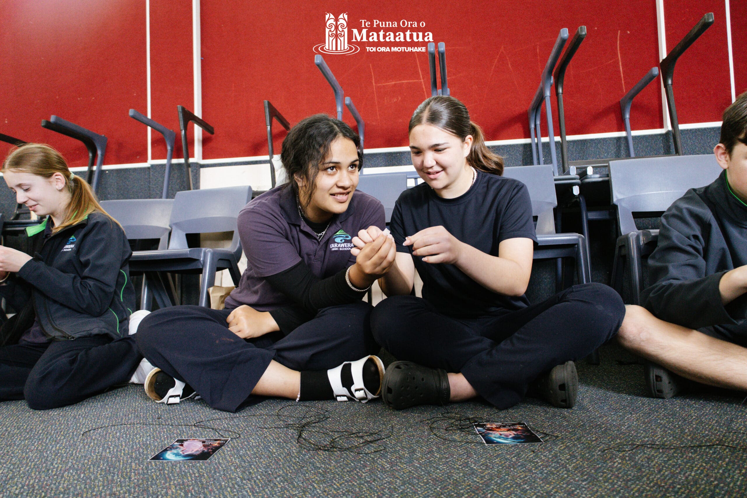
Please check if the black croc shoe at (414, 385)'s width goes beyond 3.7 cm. Yes
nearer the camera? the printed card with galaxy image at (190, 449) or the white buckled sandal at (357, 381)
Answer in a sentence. The printed card with galaxy image is nearer.
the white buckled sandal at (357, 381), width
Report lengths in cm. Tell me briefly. Somewhere near 10.3 cm.
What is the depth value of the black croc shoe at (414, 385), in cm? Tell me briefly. Around 111.4 cm.
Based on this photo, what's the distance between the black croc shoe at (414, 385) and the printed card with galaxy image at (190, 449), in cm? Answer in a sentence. The distance is about 45.4 cm.
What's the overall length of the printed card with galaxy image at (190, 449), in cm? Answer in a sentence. My estimate is 14.5 cm.
